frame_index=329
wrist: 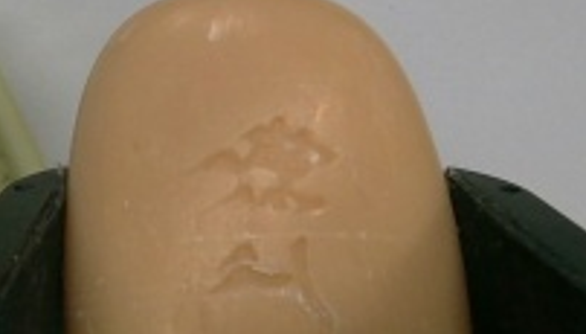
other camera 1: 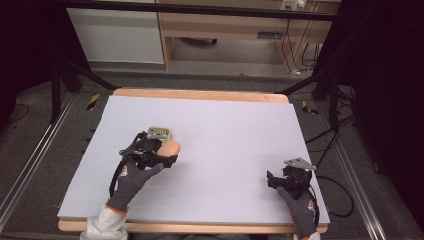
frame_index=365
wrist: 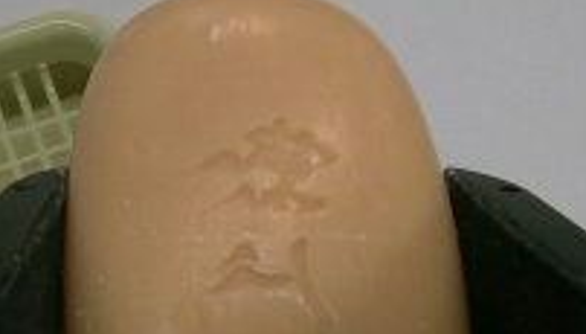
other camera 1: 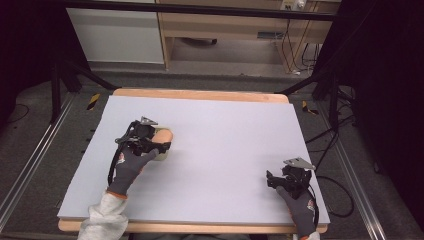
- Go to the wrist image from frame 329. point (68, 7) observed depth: 22 centimeters
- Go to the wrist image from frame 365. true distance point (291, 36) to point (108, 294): 4 centimeters
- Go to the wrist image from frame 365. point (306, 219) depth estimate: 8 centimeters
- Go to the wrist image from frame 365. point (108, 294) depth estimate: 7 centimeters
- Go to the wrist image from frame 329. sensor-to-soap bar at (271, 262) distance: 7 centimeters
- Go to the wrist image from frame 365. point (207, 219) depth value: 8 centimeters
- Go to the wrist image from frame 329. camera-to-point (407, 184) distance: 9 centimeters
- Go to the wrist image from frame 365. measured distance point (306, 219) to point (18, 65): 13 centimeters
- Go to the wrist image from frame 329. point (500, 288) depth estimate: 9 centimeters
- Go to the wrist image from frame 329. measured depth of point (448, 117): 23 centimeters
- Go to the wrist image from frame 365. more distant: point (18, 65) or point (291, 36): point (18, 65)
